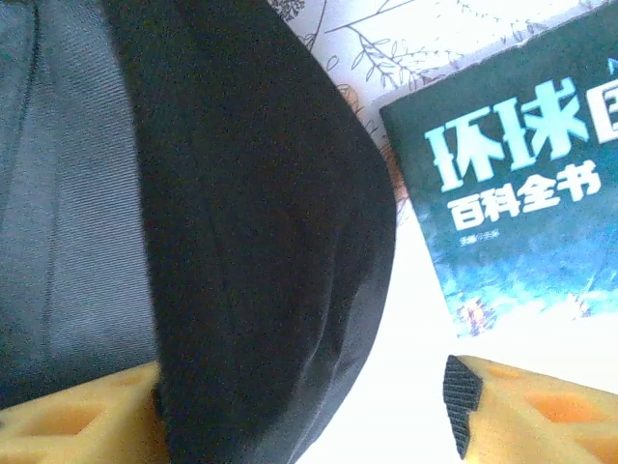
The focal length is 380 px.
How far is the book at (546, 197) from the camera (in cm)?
14.7
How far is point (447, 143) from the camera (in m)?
0.152
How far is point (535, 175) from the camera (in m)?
0.139
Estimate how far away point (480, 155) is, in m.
0.147
